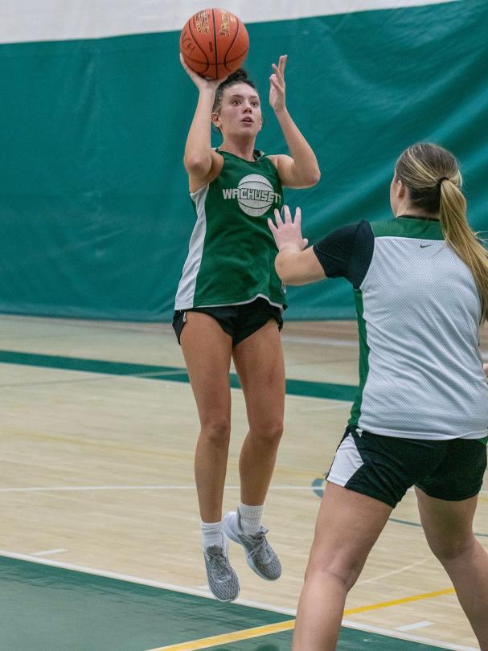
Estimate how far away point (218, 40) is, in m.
8.130
